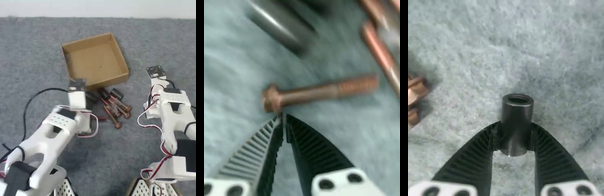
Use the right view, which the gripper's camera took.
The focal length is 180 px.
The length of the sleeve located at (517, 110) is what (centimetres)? 3.7
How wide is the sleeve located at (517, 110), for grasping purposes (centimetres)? 1.7
